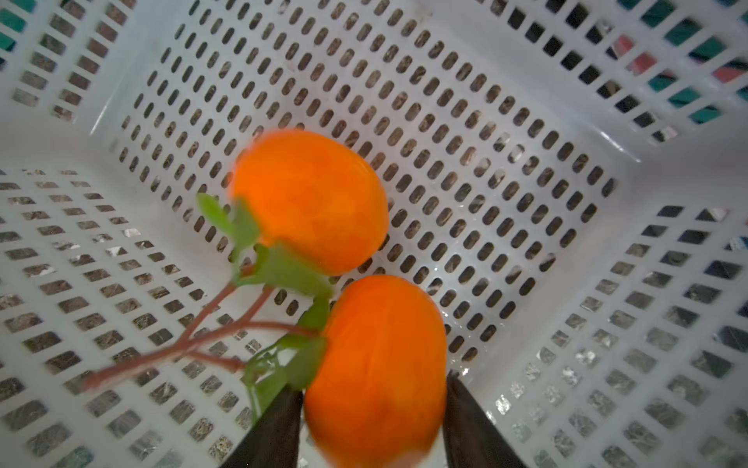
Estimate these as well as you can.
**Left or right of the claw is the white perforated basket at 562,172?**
right

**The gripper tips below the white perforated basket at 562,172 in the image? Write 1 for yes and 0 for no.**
1

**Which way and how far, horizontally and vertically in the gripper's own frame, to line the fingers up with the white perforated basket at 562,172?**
10.4 centimetres to the right and 5.5 centimetres up

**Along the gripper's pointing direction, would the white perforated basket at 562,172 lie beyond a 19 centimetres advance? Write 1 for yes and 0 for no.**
0

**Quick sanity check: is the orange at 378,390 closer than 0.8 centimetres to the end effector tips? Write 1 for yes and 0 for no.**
0

